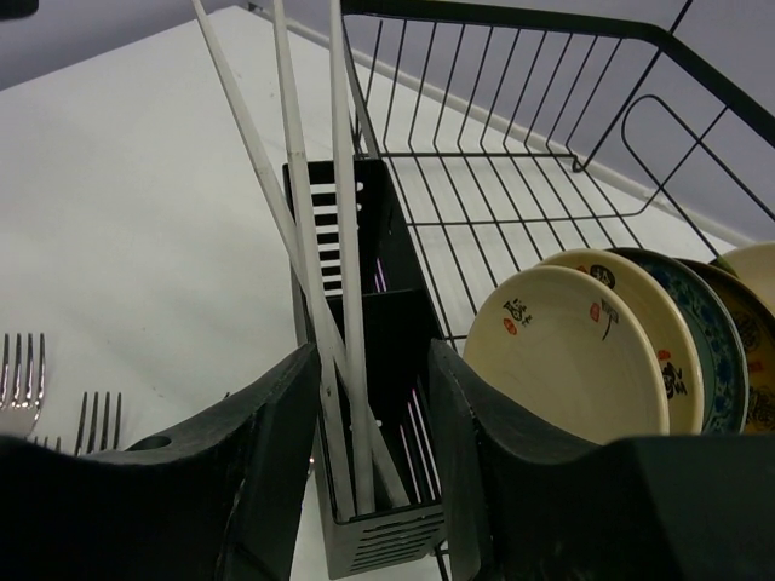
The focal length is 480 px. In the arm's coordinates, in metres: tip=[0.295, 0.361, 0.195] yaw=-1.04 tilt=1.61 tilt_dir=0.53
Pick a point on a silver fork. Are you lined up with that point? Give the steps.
Silver fork: at (103, 436)
Where the gripper would land if lowered straight down: (339, 521)
Error right in the image ≈ -0.141 m
Error up in the image ≈ 0.040 m
Image right, in the arm's axes = (cos(yaw), sin(yaw)) = (cos(-1.04), sin(-1.04)) = (0.506, -0.862)
Image up, in the arm's axes = (-sin(yaw), cos(yaw)) = (0.862, 0.506)
Move = error right × image right + error up × image up = -0.141 × (0.506, -0.862) + 0.040 × (0.862, 0.506) = (-0.037, 0.142) m
Target = tip + move = (0.295, 0.361) + (-0.037, 0.142) = (0.258, 0.503) m
Distance to move = √((-0.037)² + 0.142²) = 0.147 m
Lined up (within 0.02 m)? 0.147 ≥ 0.02, so no
